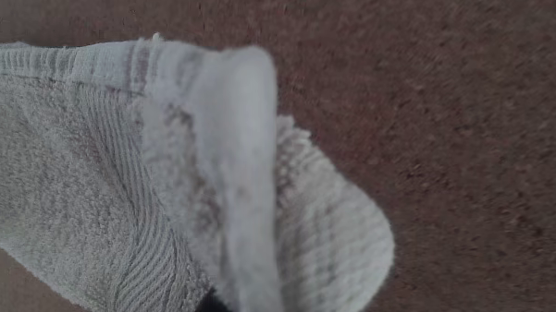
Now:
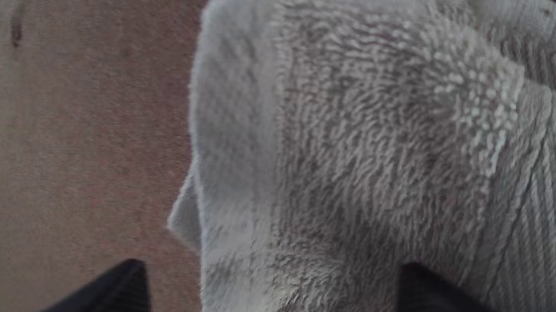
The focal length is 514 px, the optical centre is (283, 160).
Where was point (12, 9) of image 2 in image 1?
out of view
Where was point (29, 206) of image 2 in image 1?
out of view
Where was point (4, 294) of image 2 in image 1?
out of view
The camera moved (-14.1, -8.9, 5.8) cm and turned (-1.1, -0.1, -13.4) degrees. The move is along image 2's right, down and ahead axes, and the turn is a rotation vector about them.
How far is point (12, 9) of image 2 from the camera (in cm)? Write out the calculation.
Match in image 1: out of view, so can't triangulate
Estimated depth ≈ 23.5 cm
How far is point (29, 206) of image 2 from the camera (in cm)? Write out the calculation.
Match in image 1: out of view, so can't triangulate
Estimated depth ≈ 24.8 cm
